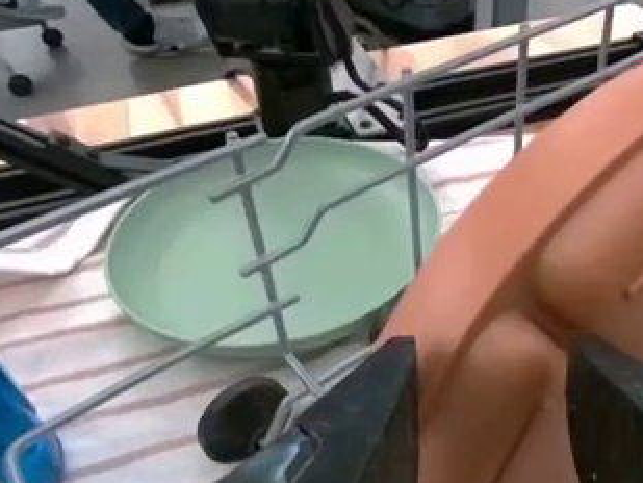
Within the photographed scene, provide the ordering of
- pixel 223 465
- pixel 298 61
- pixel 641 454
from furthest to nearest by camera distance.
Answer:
pixel 298 61 → pixel 223 465 → pixel 641 454

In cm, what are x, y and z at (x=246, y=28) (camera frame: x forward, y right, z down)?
(44.0, -4.5, -13.5)

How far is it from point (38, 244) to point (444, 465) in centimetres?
41.4

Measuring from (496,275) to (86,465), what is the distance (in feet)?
0.95

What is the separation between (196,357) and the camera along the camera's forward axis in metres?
0.38

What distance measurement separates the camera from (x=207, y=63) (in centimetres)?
234.5

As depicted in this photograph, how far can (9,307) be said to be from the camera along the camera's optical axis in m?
0.43

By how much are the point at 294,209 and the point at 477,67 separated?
8.97 inches

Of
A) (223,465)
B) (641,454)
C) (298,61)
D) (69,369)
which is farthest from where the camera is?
(298,61)

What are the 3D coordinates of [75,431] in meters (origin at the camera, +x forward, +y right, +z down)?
(0.352, -0.119, 0.094)

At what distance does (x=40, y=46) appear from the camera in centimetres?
264.1

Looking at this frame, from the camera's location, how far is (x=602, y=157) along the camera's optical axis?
0.329ft

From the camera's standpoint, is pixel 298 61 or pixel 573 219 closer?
pixel 573 219

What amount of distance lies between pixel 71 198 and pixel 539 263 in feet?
1.48

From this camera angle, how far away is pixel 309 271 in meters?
0.41

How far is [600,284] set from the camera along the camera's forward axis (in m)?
0.10

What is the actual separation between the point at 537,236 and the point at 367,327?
0.25 metres

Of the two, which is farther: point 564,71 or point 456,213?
point 564,71

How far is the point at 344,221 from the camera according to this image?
0.43m

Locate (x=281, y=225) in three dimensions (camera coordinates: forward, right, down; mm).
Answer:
(441, -23, -10)

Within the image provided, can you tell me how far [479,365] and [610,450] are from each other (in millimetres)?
24

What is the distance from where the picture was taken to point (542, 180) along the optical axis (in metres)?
0.10

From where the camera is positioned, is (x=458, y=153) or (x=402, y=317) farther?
(x=458, y=153)
